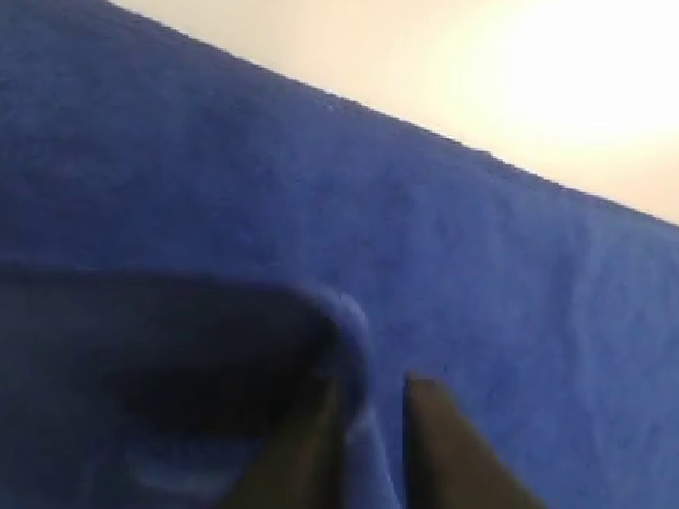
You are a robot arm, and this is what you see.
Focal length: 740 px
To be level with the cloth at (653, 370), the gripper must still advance 17.9 centimeters.
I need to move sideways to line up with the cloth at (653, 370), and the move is 12.3 centimeters to the right.
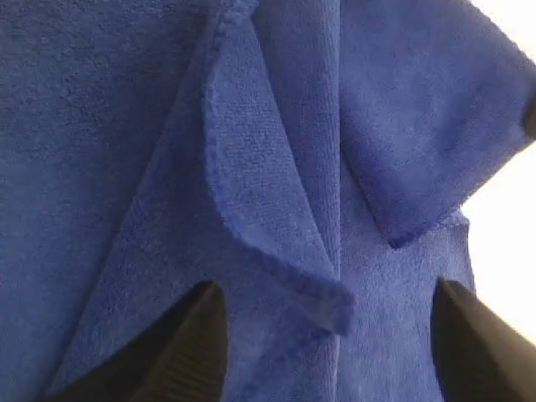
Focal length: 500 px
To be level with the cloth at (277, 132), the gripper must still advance 6.4 centimeters.
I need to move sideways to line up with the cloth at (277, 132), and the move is 1.7 centimeters to the left.
